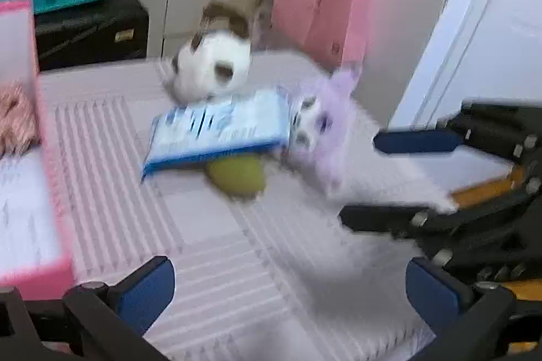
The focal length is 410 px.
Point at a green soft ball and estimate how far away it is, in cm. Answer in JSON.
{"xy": [239, 177], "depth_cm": 34.0}
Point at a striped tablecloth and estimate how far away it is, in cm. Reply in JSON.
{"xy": [239, 267], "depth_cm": 29.8}
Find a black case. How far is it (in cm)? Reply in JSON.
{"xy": [93, 26], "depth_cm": 79.7}
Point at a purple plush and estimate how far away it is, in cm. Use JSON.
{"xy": [323, 126], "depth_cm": 36.3}
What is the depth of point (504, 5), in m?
0.876
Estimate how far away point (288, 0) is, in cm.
108.5
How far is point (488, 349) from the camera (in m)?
0.074
